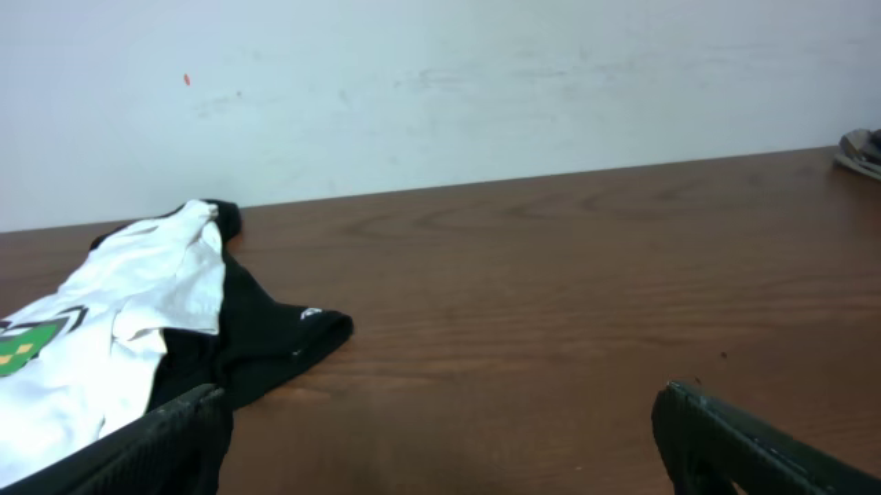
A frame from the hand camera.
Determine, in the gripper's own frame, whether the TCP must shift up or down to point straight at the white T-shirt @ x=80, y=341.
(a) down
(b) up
a
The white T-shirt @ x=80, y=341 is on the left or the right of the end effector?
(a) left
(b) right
a
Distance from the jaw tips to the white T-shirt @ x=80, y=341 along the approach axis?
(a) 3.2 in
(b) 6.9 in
b
